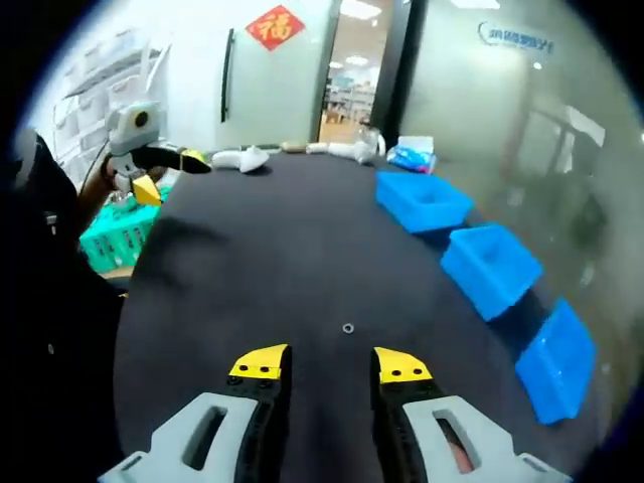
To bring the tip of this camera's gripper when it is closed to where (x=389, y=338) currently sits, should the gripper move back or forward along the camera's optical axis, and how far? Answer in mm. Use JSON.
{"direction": "forward", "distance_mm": 52}

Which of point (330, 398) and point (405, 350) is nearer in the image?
point (330, 398)

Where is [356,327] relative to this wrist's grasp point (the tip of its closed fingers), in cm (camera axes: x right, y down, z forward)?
(1.1, 1.7, 5.7)

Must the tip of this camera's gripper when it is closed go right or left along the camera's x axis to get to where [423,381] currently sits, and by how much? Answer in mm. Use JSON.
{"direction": "right", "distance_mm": 26}

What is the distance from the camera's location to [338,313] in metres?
0.19

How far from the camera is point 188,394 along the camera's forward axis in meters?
0.11

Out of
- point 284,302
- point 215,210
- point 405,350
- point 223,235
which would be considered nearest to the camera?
point 405,350

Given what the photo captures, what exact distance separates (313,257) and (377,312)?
0.10 metres

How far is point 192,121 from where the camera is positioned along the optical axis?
1.16m

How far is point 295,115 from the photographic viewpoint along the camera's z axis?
139.2 cm

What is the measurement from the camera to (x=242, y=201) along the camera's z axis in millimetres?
317

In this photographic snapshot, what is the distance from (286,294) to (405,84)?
82.3 centimetres

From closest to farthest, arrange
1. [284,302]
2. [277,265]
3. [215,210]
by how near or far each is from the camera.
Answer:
[284,302] < [277,265] < [215,210]

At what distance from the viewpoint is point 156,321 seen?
0.15 meters

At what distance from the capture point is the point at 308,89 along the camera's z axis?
126.6 centimetres

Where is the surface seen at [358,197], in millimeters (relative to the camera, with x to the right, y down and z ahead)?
(48, -91, 376)

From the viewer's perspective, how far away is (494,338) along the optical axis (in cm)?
18.2

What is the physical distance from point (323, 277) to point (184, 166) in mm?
231

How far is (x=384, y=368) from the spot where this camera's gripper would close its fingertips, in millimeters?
48

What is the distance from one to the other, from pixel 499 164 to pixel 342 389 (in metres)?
0.56

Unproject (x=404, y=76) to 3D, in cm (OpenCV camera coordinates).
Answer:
(26.5, -63.3, 56.5)

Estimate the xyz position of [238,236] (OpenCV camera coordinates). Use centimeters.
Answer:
(-11.9, -1.4, 25.4)

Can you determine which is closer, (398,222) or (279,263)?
(279,263)

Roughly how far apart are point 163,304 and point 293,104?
1639mm

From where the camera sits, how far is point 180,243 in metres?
0.23

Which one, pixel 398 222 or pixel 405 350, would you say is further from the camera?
pixel 398 222

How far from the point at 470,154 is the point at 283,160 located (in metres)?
0.50
